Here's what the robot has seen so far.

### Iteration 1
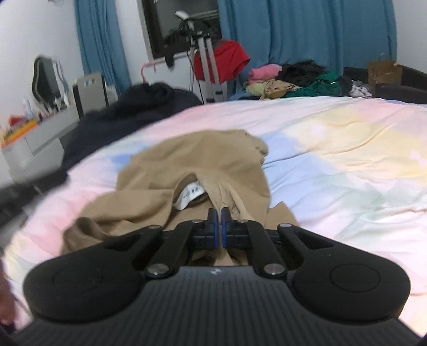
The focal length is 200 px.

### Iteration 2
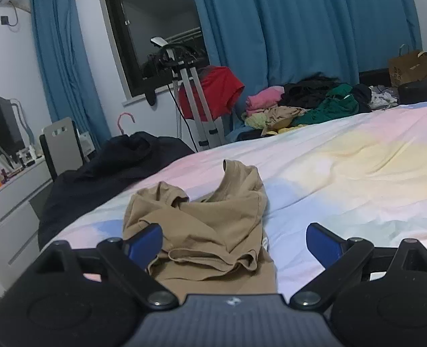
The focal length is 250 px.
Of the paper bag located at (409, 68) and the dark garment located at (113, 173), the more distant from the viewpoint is the paper bag.
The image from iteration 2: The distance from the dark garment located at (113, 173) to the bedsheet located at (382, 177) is 63.4 centimeters.
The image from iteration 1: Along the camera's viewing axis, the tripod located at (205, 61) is 97.9 centimeters out.
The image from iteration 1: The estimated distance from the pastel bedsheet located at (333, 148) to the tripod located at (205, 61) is 88.2 centimeters.
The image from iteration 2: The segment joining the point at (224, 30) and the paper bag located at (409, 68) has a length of 122.4 centimeters.
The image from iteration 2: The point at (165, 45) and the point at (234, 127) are 65.0 centimeters apart.
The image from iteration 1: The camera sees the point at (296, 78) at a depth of 109.5 centimeters.
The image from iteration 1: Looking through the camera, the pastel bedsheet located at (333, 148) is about 35.6 centimeters away.
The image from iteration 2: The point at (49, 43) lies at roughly 171.3 centimeters from the camera.
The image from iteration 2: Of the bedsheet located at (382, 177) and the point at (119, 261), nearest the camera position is the point at (119, 261).
